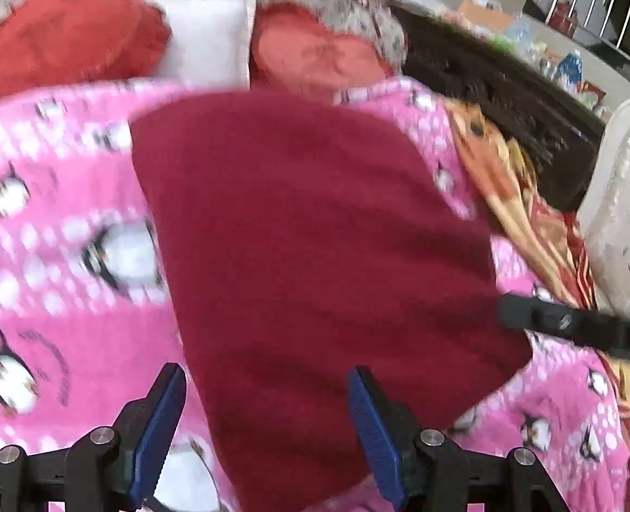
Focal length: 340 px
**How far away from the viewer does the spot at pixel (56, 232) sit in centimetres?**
roughly 17.1 cm

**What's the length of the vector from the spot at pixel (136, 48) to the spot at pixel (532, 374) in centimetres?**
roughly 72.5 cm

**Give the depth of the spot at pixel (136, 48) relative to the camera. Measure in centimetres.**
roughly 44.9 cm

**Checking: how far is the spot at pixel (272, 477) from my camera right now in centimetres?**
roughly 12.5 cm

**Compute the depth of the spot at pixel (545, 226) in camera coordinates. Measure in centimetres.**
roughly 48.2 cm

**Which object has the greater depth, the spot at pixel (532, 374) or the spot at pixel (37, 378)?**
the spot at pixel (532, 374)

